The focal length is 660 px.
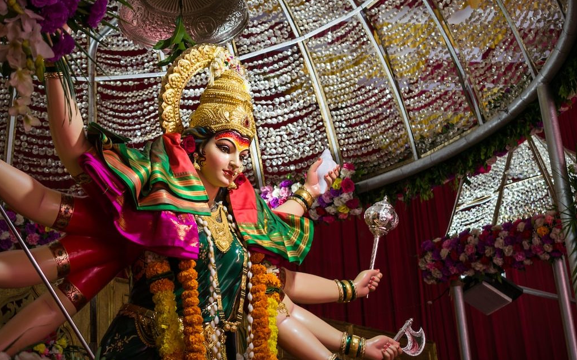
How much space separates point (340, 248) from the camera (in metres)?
6.14

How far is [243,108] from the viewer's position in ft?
10.3

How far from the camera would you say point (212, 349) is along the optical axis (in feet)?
8.92

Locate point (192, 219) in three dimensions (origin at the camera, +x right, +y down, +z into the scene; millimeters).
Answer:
(-410, 170, 2841)

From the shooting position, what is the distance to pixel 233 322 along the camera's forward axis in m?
2.88

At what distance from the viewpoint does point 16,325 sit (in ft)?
8.10

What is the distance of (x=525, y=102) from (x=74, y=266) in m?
2.63

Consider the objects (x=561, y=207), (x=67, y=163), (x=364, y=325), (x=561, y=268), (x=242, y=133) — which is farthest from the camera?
(x=364, y=325)

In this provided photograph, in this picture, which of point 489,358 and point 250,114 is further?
point 489,358

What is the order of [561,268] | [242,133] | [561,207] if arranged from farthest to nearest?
1. [561,268]
2. [561,207]
3. [242,133]

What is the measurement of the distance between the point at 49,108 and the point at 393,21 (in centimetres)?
253

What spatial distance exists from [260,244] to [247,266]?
12cm

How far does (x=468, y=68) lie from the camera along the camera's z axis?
4114 millimetres

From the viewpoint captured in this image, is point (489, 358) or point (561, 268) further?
point (489, 358)

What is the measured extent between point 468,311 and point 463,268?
5.37 feet

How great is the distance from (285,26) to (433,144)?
4.29 feet

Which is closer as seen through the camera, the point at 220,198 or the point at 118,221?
the point at 118,221

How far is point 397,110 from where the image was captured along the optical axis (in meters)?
4.44

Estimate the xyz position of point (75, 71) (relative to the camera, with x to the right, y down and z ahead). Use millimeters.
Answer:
(-1525, -780, 4746)

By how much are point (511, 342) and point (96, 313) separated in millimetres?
3590

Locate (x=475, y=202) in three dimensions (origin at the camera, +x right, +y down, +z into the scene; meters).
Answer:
(1.43, 0.17, 5.07)

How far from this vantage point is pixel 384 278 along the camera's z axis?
6098 mm

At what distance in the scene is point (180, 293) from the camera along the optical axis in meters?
2.78
